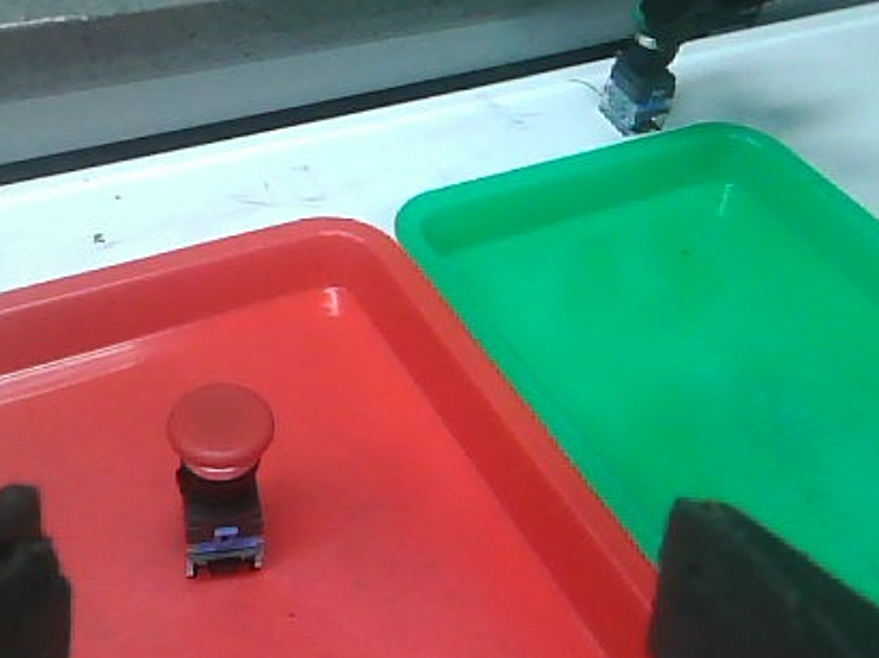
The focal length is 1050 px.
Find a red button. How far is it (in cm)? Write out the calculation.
Location: (217, 421)
Endpoints: (185, 464), (255, 394)
Size in pixels = √((255 − 185)² + (464 − 394)²) = 99 px
Real size ≈ 3.6 cm
Distance from the camera = focal length × real size / size in pixels = 1050 × 3.6 / 99 = 38.2 cm
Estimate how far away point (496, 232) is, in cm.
58.3
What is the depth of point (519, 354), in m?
0.522
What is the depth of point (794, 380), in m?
0.529
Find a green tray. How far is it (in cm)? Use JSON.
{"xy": [719, 331], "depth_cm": 55.0}
